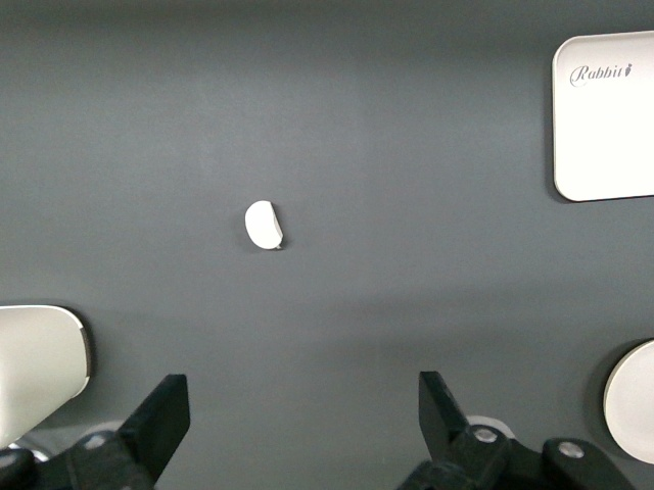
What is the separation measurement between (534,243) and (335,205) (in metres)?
0.292

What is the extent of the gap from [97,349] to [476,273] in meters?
0.551

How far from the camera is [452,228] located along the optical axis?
55.9 cm

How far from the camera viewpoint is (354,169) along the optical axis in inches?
21.39

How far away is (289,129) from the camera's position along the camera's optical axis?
0.533 metres

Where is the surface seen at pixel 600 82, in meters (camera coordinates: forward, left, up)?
(0.540, -0.372, 0.231)

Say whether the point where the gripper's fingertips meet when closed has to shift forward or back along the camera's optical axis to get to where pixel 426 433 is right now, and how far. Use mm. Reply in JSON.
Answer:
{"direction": "back", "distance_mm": 25}

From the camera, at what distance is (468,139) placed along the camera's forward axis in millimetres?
545

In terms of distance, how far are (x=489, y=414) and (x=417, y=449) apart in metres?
0.122

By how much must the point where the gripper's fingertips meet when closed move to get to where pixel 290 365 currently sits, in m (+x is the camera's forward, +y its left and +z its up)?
(0.408, 0.047, -0.106)

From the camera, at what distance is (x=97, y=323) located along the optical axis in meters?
0.552

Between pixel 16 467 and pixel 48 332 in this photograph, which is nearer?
pixel 16 467

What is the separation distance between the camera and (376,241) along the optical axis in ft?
1.825

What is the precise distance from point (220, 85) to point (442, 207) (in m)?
0.344

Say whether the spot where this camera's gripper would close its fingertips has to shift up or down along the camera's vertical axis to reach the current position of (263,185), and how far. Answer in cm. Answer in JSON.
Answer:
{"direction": "up", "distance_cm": 15.0}

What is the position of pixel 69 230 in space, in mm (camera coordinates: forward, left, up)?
(535, 355, 26)

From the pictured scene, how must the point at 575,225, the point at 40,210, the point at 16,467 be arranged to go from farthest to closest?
the point at 575,225, the point at 40,210, the point at 16,467

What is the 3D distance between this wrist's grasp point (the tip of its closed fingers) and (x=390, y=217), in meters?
0.414

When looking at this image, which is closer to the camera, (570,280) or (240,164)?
(240,164)

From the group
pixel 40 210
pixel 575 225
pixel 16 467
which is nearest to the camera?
pixel 16 467

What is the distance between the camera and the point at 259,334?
0.565 metres

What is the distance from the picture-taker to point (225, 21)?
0.513m

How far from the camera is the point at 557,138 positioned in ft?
1.791

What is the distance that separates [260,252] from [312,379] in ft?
0.654

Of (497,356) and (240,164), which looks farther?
(497,356)

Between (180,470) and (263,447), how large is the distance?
0.128 m

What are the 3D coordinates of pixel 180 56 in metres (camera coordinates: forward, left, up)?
(0.516, 0.197, 0.253)
